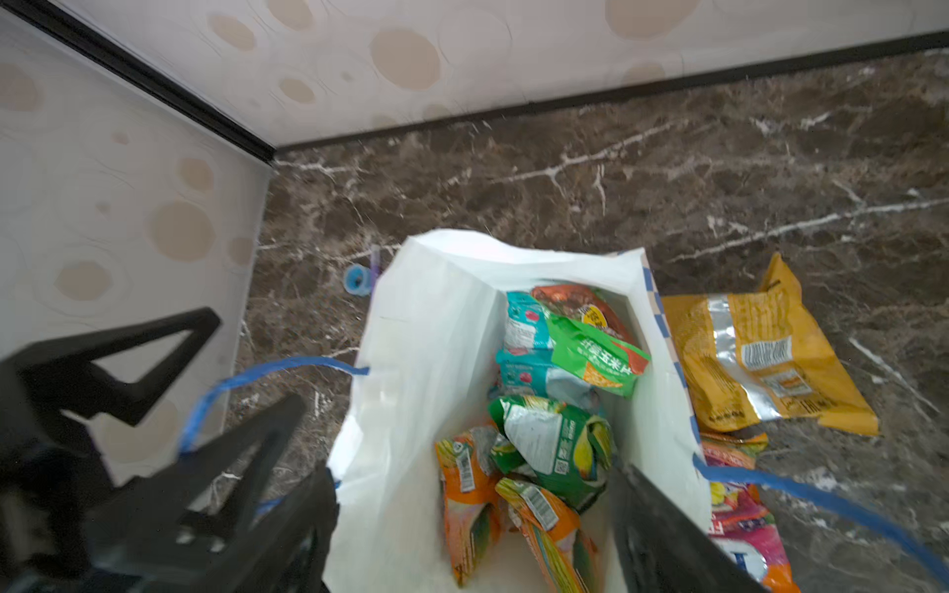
The gripper needs to line up with the green packet at <561, 439>; what side-to-side move does that take?
1) 9 centimetres left 2) 9 centimetres right
2
remaining gripper advance to the green packet at <561, 439>?
1) 5 centimetres 2) 33 centimetres 3) 10 centimetres 4) 18 centimetres
4
